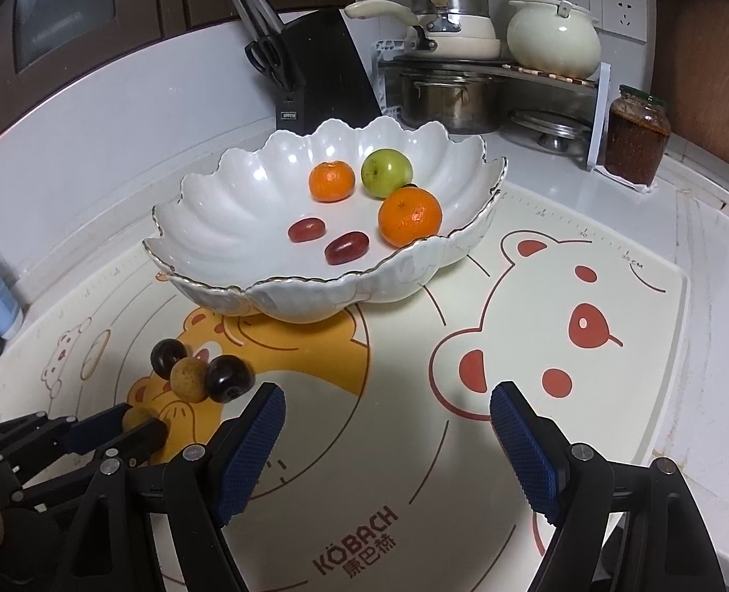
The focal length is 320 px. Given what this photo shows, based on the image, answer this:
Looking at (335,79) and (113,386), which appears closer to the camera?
(113,386)

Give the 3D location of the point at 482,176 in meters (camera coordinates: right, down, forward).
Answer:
(0.091, -0.094, 0.231)

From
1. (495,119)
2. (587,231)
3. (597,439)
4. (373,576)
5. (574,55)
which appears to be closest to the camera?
(373,576)

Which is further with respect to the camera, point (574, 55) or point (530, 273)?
point (574, 55)

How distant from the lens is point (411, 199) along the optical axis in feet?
0.72

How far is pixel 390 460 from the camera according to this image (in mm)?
141

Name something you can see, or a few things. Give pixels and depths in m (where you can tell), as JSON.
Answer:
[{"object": "cream pot", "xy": [554, 34]}, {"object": "black knife block", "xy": [325, 84], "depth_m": 0.388}, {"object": "wooden board", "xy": [719, 58]}, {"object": "jar", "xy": [635, 142], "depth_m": 0.292}]

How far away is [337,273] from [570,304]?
6.68 inches

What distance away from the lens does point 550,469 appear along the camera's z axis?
0.06 metres

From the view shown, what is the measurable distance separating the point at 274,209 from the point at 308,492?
0.27 m

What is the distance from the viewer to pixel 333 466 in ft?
0.47

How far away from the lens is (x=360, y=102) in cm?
44.3

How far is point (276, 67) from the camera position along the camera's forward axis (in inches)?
13.87

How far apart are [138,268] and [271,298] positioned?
0.26m

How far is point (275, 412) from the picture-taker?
0.11 meters

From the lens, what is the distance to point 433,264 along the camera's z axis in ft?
0.54

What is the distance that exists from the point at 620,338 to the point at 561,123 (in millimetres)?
374

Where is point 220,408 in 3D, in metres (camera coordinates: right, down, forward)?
(-0.086, 0.066, 0.170)
